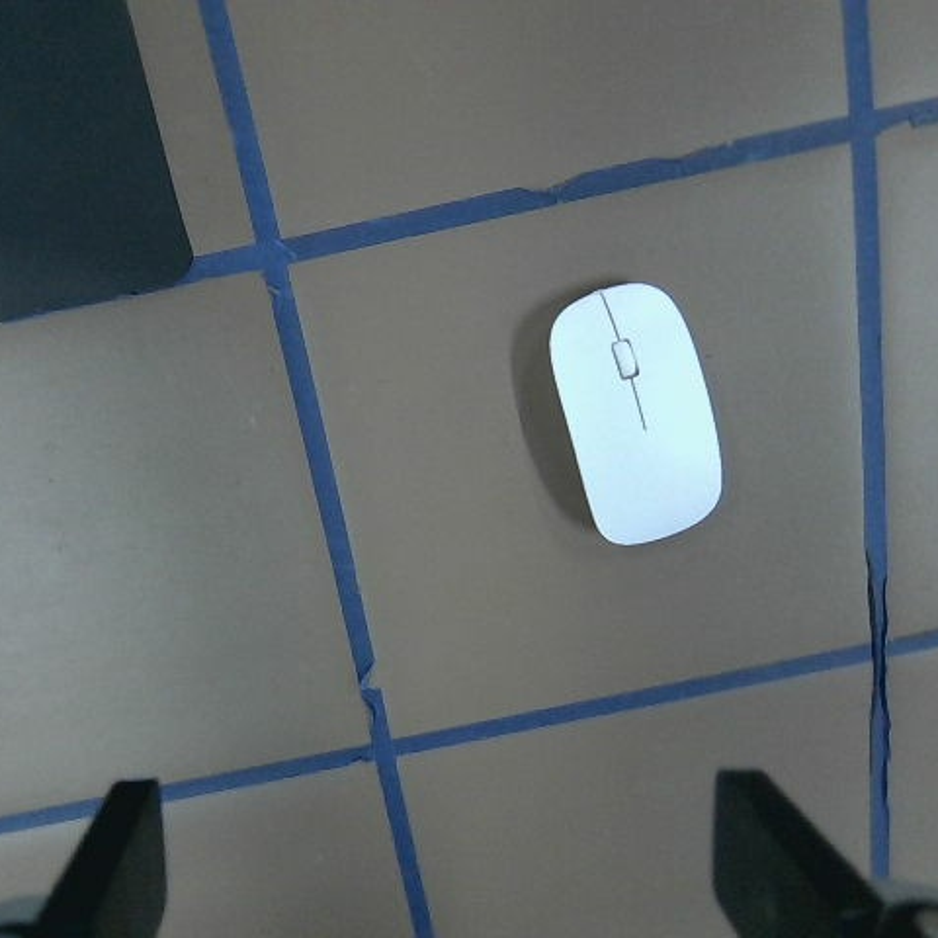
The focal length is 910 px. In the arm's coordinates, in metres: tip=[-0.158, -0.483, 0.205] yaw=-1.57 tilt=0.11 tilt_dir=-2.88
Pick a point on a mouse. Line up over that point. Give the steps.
Mouse: at (628, 372)
Going straight down, the gripper lands at: (380, 497)
Gap right in the image ≈ 0.095 m
Gap up in the image ≈ 0.050 m
Image right, in the arm's axes = (cos(yaw), sin(yaw)) = (cos(-1.57), sin(-1.57)) = (0.001, -1.000)
Image up, in the arm's axes = (-sin(yaw), cos(yaw)) = (1.000, 0.001)
Move = gap right × image right + gap up × image up = 0.095 × (0.001, -1.000) + 0.050 × (1.000, 0.001) = (0.050, -0.095) m
Target = tip + move = (-0.158, -0.483) + (0.050, -0.095) = (-0.108, -0.578) m
Length of the move = √(0.050² + (-0.095)²) = 0.107 m
Lined up before the move (within 0.02 m)? 0.107 ≥ 0.02, so no
